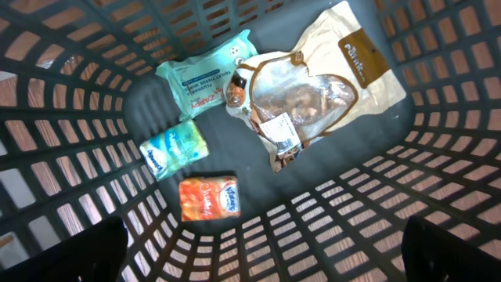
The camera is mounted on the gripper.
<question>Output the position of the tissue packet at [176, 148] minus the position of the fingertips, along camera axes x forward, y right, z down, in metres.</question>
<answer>[0.216, -0.091, -0.025]</answer>
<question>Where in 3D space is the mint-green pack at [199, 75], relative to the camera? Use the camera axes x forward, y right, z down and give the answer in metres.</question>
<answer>[0.311, -0.064, -0.081]</answer>
